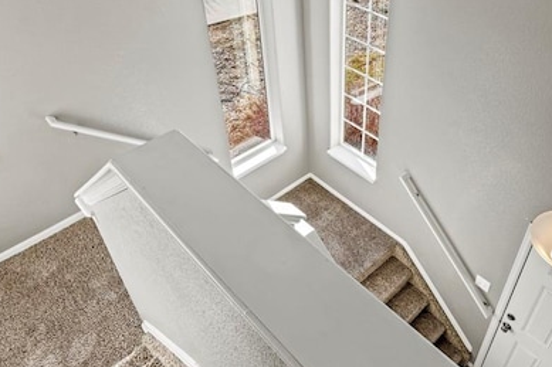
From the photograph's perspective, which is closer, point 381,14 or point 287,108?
point 381,14

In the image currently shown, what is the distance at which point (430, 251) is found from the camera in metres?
4.30

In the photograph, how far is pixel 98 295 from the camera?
3.49 metres

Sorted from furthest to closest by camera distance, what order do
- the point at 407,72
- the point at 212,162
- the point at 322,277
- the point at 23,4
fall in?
1. the point at 407,72
2. the point at 23,4
3. the point at 212,162
4. the point at 322,277

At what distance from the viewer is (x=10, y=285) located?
3631mm

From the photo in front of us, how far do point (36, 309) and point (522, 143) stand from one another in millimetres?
3403

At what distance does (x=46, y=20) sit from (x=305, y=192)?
123 inches

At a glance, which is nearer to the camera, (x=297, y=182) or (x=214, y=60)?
(x=214, y=60)

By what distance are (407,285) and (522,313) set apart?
4.08 ft

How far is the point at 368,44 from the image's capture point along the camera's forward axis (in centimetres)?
394

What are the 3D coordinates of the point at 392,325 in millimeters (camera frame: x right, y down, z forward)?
(290, 348, 1186)

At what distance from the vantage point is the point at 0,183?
3.46m

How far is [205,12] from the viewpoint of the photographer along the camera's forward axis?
145 inches

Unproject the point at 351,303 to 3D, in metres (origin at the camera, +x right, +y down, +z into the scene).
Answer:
(0.20, 0.31, 1.24)

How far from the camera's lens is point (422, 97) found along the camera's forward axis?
3.50 metres

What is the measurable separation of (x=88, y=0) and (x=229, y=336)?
240cm

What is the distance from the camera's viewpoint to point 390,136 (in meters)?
4.05

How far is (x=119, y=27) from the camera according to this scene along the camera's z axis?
10.8 feet

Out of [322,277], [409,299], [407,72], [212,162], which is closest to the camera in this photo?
[322,277]

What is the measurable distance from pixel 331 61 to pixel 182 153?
267 centimetres

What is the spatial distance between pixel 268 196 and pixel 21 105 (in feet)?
8.62

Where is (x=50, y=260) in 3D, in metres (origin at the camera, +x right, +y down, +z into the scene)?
(-1.64, 0.55, 3.78)

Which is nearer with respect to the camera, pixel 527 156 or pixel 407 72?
pixel 527 156
